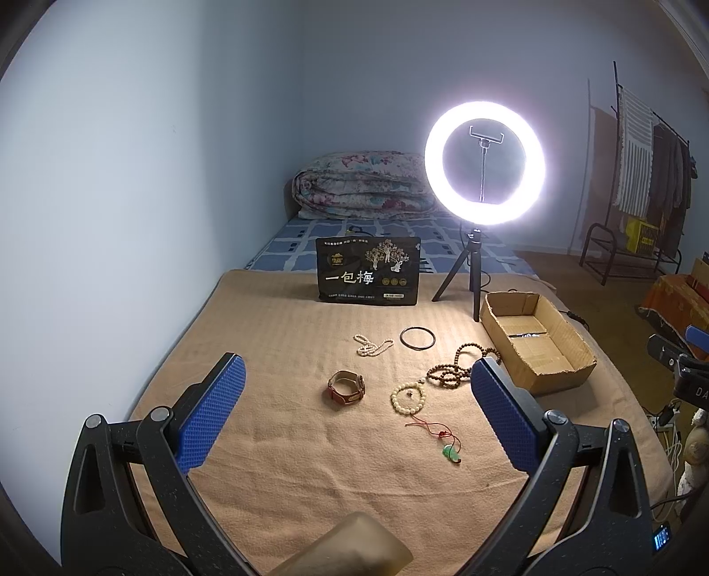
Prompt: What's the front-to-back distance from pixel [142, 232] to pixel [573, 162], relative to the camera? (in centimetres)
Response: 109.6 cm

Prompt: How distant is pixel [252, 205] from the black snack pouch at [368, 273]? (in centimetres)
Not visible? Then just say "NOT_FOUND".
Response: 53.7 cm

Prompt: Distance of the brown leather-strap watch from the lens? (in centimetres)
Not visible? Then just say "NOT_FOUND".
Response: 43.2 cm

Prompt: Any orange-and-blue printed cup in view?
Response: No

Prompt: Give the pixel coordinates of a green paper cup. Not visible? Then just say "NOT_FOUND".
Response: NOT_FOUND

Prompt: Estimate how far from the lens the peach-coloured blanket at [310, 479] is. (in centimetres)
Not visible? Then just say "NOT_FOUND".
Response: 28.9 cm

